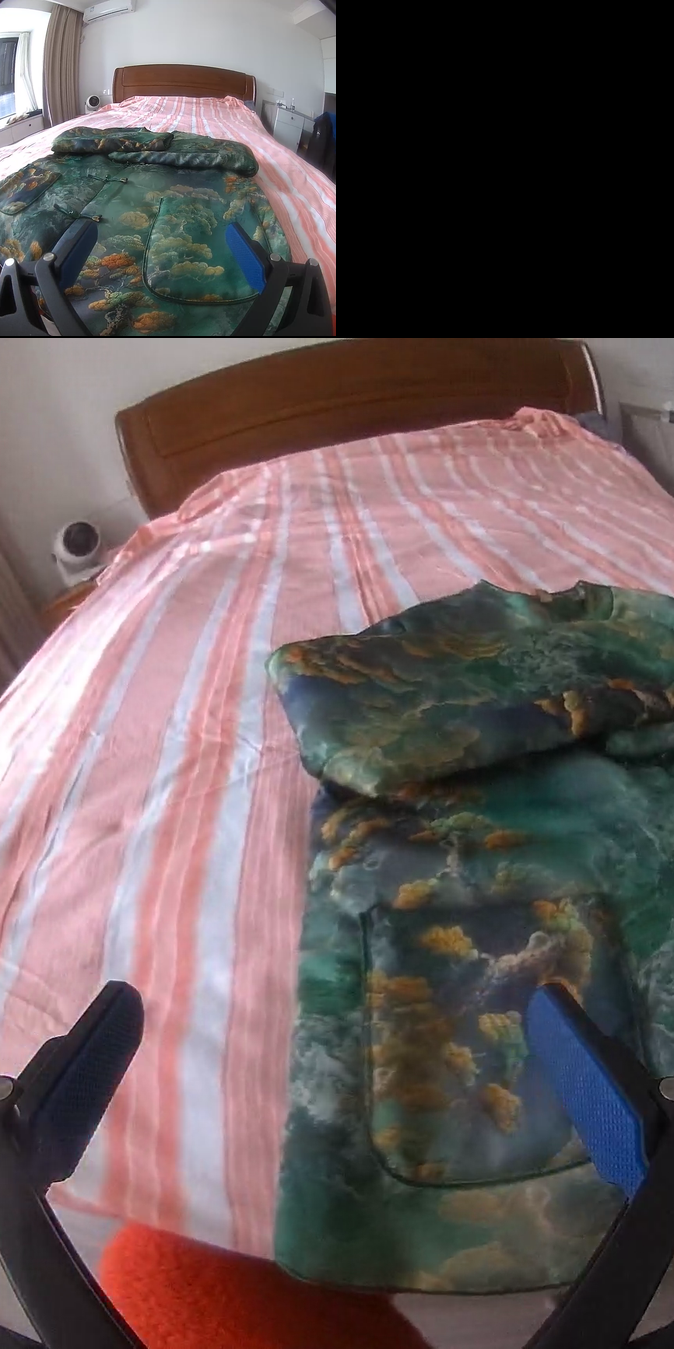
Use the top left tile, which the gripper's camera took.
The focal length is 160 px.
Between the wooden headboard at (184, 82) and the large green jacket at (163, 207), how far is it (m)?
2.04
Does the large green jacket at (163, 207) appear closer to the camera than the spot at (183, 224) in this picture?
nope
Taking 4.3 m as the threshold, is the spot at (161, 85) beyond it from the camera?
nope
How far back from the lens is the wooden headboard at (184, 82) (m)?
1.86
Where along the depth axis is the spot at (195, 46), counting from the camera (m)?
1.75
how far away is the spot at (171, 138) from the camera in this shot
Report lengths in m.
0.45
the depth at the spot at (70, 107) (m)?
2.04
need distance the spot at (108, 102) to the spot at (195, 46)
Report lengths in m.
1.61
